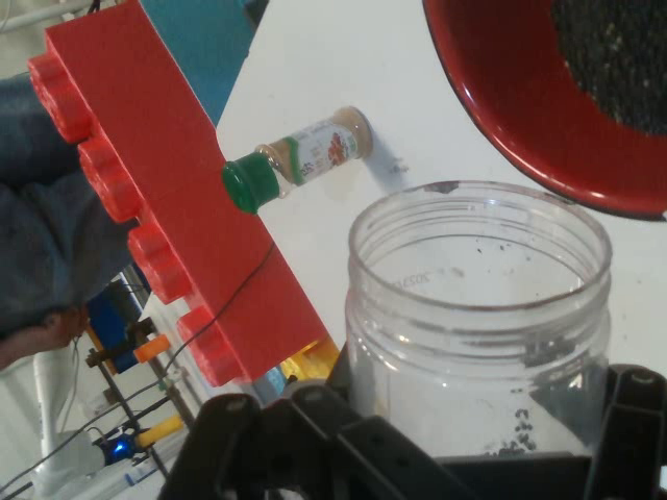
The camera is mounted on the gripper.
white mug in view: No
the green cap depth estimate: 390 millimeters
